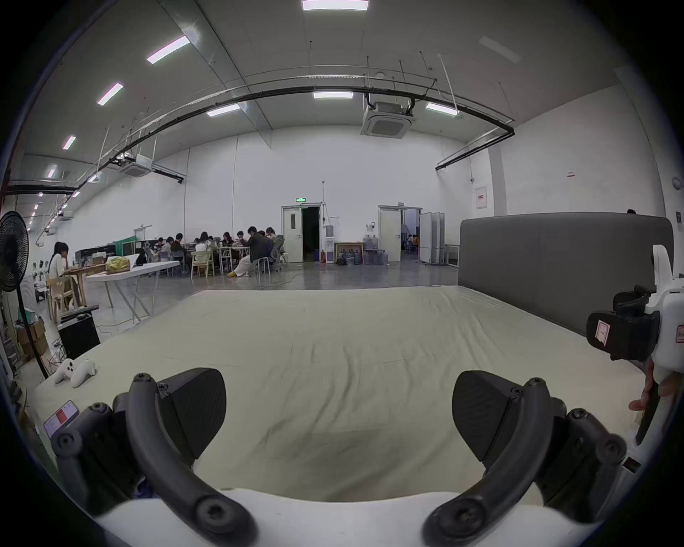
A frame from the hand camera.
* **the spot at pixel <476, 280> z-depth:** 121cm.
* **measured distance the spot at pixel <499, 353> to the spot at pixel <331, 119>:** 823cm.
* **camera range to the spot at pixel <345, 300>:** 113cm.
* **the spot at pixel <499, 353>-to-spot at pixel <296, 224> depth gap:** 665cm.
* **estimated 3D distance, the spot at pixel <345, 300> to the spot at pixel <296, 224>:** 654cm.
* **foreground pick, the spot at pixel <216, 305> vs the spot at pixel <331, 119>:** The spot at pixel <216, 305>.
